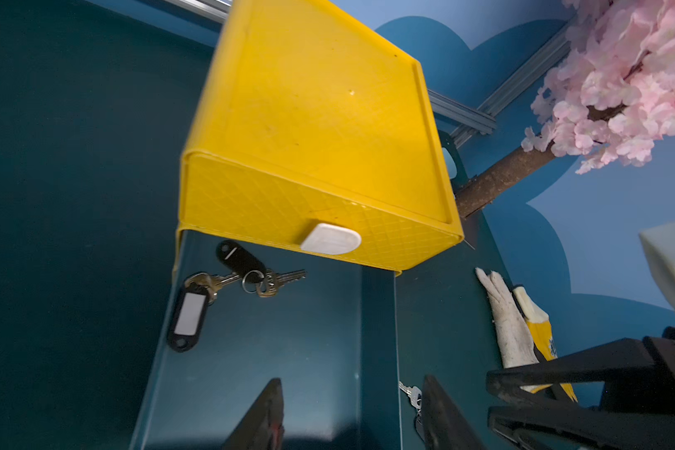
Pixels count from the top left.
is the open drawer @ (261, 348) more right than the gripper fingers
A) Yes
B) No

B

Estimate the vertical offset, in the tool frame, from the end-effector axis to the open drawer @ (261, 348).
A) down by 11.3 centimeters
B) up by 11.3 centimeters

A

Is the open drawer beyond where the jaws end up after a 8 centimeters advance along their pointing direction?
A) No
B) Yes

B

